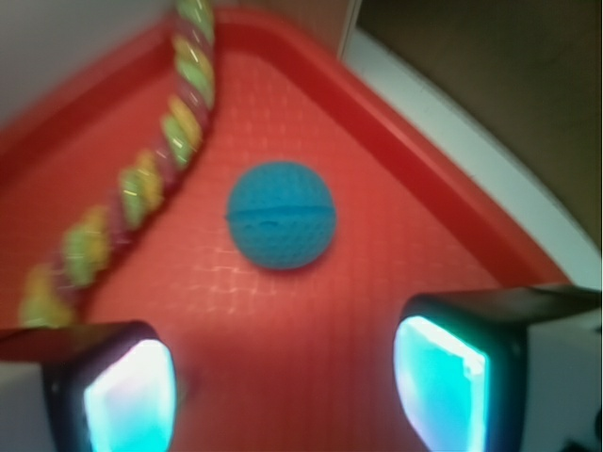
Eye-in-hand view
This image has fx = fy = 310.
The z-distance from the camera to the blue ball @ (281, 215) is 10.0 centimeters.
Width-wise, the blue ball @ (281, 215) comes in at 3.8 centimeters.
